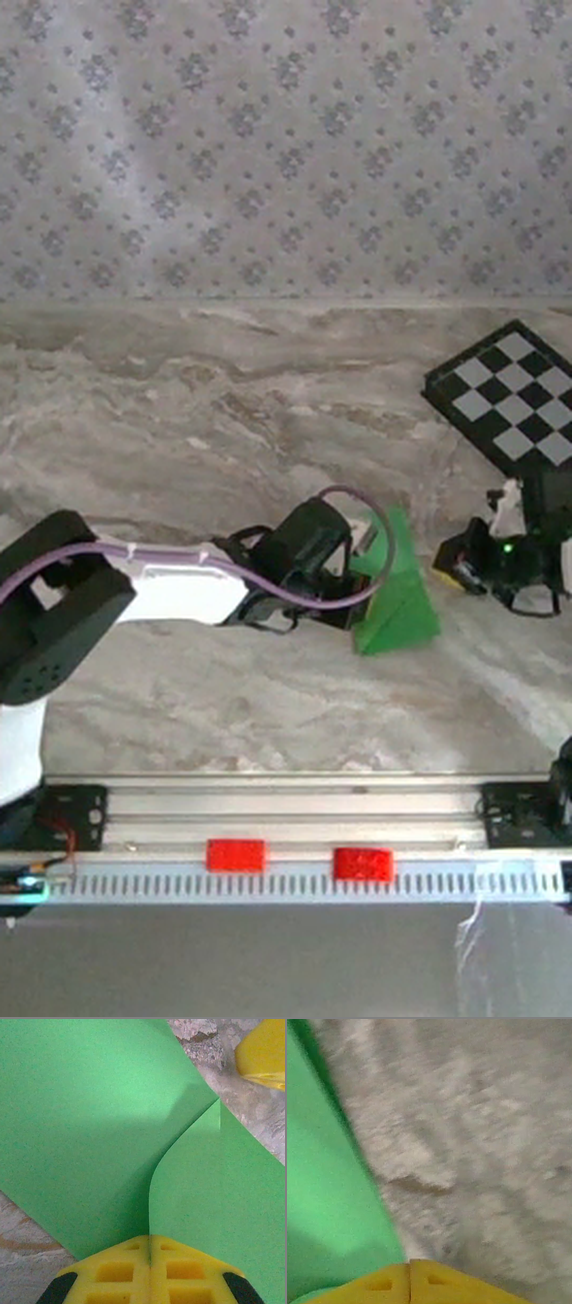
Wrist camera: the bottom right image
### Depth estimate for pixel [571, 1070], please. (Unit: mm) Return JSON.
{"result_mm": 66}

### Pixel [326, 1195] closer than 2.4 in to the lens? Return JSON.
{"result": false}

